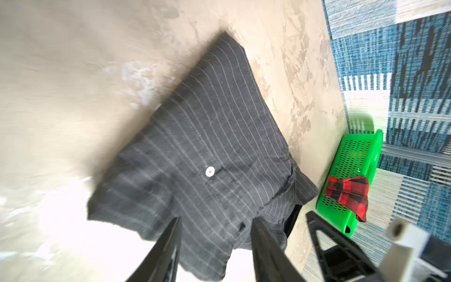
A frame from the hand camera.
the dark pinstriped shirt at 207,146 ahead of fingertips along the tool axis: 9.4 centimetres.
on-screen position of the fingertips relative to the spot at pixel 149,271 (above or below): Above.
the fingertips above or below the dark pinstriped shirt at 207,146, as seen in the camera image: Below.
